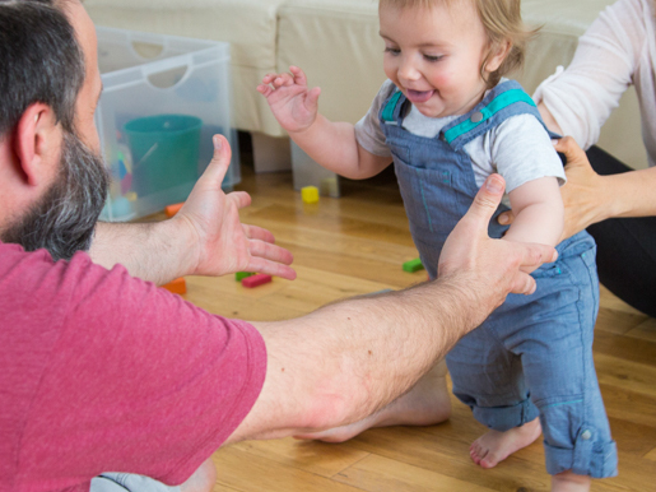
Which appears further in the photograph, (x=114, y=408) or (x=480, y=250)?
(x=480, y=250)

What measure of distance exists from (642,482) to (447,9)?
67cm

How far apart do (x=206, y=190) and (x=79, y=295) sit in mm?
655

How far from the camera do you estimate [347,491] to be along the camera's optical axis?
5.19 ft

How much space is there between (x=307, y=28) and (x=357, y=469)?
1.22 m

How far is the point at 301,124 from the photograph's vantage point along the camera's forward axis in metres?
1.57

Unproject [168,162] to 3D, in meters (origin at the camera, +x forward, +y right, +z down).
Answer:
(2.66, -0.36, -0.19)

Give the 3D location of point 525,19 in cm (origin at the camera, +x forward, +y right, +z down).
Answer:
(223, 37, -43)

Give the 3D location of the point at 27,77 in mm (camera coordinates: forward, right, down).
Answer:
(886, -227, -127)

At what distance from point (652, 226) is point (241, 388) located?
3.50ft

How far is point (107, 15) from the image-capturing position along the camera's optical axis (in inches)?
113

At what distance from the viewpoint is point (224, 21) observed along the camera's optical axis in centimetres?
268

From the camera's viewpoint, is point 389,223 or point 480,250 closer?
point 480,250

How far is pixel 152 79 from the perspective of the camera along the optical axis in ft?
8.79

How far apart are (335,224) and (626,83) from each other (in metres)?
0.85

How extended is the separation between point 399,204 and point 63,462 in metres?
1.90

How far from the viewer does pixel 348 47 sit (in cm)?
252

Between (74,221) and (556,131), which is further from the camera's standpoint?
(556,131)

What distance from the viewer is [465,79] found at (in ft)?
4.63

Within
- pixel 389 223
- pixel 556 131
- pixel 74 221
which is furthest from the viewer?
pixel 389 223

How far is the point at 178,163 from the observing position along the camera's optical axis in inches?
105

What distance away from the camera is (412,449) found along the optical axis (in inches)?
66.3

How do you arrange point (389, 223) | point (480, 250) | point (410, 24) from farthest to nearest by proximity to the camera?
point (389, 223), point (410, 24), point (480, 250)
